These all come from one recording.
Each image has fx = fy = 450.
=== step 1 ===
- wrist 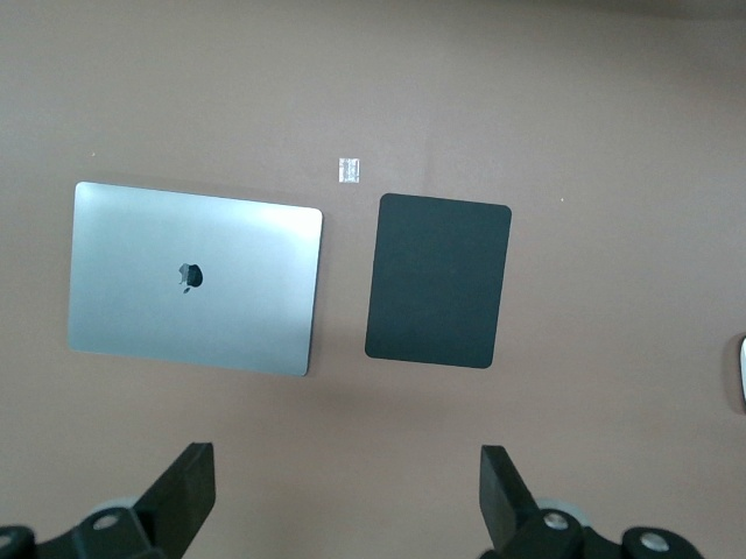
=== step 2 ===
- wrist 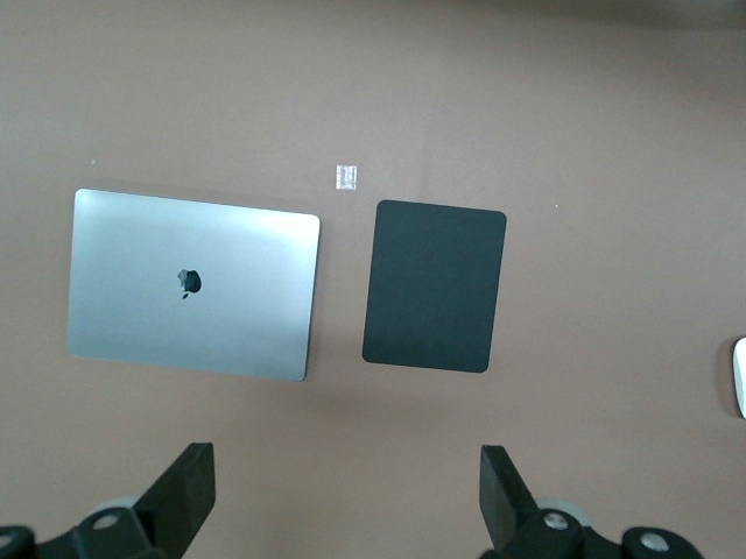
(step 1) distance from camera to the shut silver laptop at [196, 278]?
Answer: 56.0 cm
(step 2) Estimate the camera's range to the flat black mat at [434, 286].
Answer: 57.2 cm
